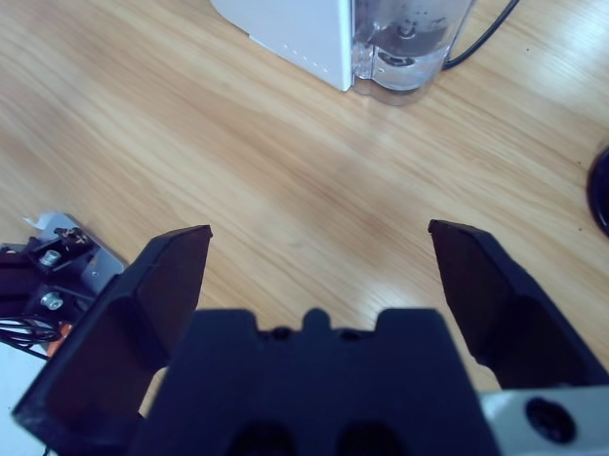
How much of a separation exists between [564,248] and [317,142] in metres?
0.24

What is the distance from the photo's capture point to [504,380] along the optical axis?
76mm

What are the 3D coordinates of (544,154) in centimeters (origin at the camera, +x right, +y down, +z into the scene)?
(21.7, -6.7, 25.5)

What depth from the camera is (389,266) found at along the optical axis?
26.3 cm

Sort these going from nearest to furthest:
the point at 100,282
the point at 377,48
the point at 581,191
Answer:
the point at 377,48 → the point at 581,191 → the point at 100,282

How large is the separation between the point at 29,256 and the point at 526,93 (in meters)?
0.49

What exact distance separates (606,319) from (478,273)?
0.26 m

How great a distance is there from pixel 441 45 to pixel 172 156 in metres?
0.27

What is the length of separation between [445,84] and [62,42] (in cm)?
45.1

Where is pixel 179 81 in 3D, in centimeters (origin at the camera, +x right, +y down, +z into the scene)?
(-13.7, -16.0, 32.9)

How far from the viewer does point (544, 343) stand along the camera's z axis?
0.06m

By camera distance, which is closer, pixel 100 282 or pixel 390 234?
pixel 390 234

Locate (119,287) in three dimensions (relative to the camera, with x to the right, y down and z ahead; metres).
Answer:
(-0.047, 0.015, 0.075)

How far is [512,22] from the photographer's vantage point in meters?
0.28

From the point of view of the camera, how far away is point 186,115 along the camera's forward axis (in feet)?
1.05

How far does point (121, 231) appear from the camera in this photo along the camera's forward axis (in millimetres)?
314

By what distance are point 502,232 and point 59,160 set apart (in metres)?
0.47

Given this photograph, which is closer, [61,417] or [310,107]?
[61,417]

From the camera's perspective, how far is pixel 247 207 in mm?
295

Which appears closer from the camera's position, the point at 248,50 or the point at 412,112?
the point at 412,112

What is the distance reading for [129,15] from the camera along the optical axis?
1.160 ft

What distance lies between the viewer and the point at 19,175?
1.145 feet

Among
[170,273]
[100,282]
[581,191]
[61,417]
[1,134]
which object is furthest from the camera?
[1,134]
